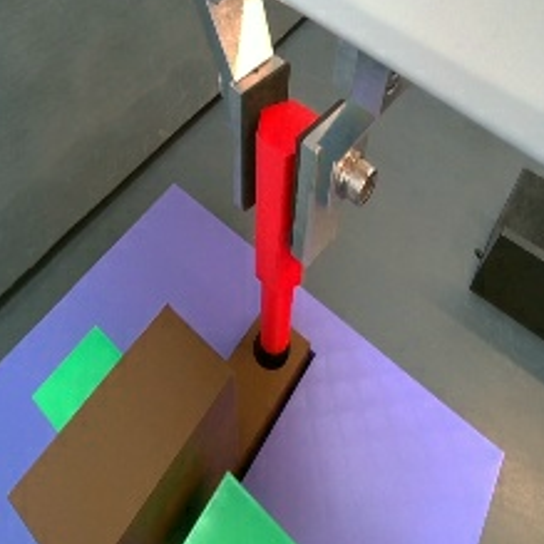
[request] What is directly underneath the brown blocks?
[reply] a purple-blue sheet or board
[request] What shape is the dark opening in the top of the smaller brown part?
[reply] round
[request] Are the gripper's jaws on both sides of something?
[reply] Yes, the jaws are on either side of a red peg.
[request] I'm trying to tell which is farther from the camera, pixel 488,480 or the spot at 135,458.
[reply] Pixel 488,480, it's more distant.
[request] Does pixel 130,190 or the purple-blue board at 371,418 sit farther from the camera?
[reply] Pixel 130,190 is the more distant one.
